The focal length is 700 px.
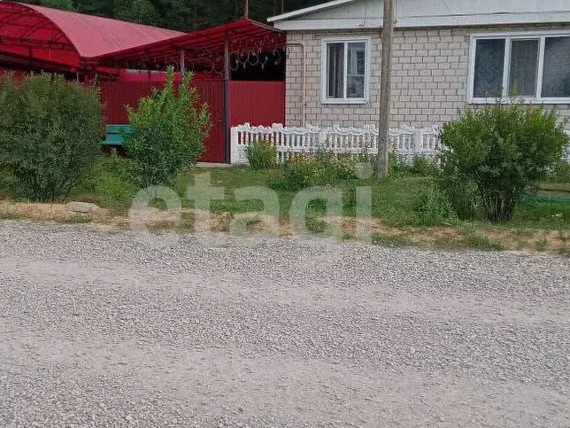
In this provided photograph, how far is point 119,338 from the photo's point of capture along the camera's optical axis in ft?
16.3

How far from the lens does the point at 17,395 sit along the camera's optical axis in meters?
4.03

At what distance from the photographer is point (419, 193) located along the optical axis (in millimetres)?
10804

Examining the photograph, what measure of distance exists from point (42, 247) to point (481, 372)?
17.2ft

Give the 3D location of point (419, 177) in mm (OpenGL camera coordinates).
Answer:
(2573, 698, -13511)

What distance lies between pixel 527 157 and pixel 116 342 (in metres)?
5.74

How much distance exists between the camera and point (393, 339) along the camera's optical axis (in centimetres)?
500

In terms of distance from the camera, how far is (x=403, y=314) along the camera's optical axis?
5593 mm

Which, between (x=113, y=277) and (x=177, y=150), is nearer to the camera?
(x=113, y=277)

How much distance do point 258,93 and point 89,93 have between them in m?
7.43

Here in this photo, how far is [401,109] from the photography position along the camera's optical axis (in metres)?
17.1

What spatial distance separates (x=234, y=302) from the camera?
19.2 feet

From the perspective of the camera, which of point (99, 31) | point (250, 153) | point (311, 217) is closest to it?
point (311, 217)

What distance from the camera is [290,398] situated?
160 inches

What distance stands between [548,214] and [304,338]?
5.67 m

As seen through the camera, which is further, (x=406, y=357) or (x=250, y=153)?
(x=250, y=153)

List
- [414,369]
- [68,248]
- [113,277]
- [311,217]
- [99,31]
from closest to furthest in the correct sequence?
[414,369], [113,277], [68,248], [311,217], [99,31]

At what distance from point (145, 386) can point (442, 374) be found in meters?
1.84

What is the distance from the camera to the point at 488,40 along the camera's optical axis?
16.3m

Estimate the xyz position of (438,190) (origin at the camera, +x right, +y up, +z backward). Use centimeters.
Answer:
(205, 32, -940)

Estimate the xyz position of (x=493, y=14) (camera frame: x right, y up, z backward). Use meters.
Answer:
(4.70, 4.50, -15.96)

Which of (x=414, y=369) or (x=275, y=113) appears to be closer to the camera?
(x=414, y=369)

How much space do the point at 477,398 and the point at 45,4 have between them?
4523 cm
